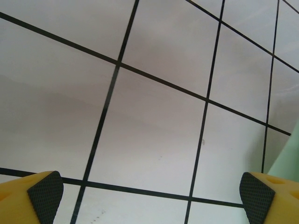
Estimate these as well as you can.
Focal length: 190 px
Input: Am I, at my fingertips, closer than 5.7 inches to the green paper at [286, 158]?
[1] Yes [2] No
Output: 2
